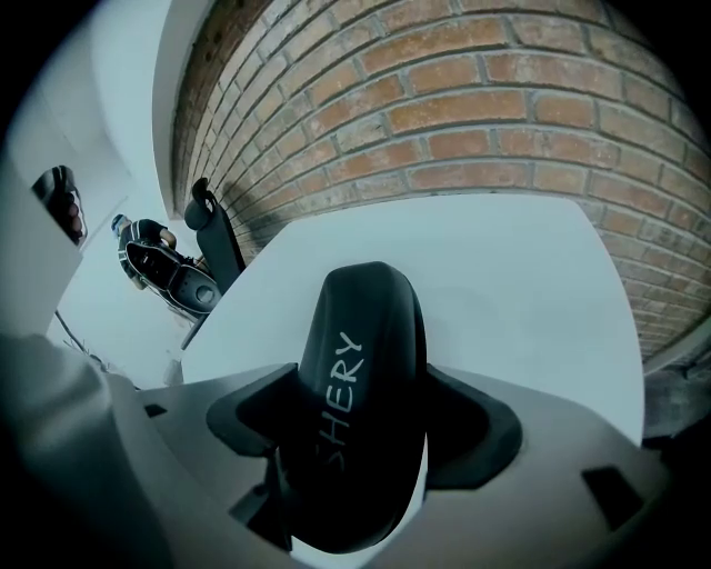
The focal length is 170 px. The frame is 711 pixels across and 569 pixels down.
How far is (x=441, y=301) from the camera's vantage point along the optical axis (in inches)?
7.19

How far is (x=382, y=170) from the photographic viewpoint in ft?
1.041

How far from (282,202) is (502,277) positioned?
0.646 meters

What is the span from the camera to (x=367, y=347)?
8.4 cm

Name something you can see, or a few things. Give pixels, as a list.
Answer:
- black glasses case (362, 335)

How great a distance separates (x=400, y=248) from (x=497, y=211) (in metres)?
0.180

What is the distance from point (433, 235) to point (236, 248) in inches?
25.46

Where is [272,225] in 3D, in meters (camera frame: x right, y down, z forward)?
(-0.372, -0.269, 0.684)

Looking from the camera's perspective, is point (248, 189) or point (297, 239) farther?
point (248, 189)

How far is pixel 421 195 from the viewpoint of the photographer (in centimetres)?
32.3

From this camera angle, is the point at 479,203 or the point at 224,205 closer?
the point at 479,203

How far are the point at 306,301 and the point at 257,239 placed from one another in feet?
2.745

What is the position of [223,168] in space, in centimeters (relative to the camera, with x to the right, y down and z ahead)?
(-54.8, -48.5, 50.6)

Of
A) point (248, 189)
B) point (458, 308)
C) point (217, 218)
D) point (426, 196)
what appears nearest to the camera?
point (458, 308)

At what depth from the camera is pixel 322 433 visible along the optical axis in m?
0.072

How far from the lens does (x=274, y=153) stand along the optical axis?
381mm

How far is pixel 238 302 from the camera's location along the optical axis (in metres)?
0.382

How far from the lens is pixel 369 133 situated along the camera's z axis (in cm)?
26.3
